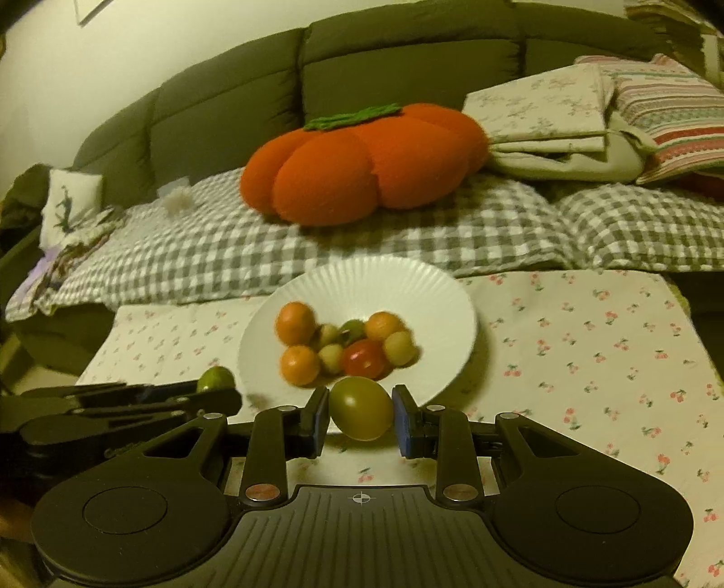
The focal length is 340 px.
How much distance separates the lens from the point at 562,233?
0.35 metres

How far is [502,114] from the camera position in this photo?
480 mm

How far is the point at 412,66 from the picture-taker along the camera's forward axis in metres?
0.65

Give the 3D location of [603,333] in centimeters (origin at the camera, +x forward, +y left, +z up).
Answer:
(25.9, -22.5, -1.9)

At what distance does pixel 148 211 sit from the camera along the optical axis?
0.81m

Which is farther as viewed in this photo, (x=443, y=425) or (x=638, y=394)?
(x=638, y=394)

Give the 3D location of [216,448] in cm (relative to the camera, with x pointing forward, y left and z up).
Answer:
(7.4, 3.6, -3.4)

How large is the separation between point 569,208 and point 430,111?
0.24m

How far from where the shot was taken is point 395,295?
33.5cm

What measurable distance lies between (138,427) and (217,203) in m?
0.59

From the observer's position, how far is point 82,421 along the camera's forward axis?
10.7cm

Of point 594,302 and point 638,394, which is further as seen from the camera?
point 594,302

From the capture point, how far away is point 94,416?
0.379 ft

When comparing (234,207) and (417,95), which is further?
(417,95)

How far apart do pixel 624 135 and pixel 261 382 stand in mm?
572

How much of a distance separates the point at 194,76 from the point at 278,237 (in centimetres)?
86.9

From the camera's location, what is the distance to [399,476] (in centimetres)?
21.5

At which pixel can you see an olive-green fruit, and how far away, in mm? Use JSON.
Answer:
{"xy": [359, 408], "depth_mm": 127}
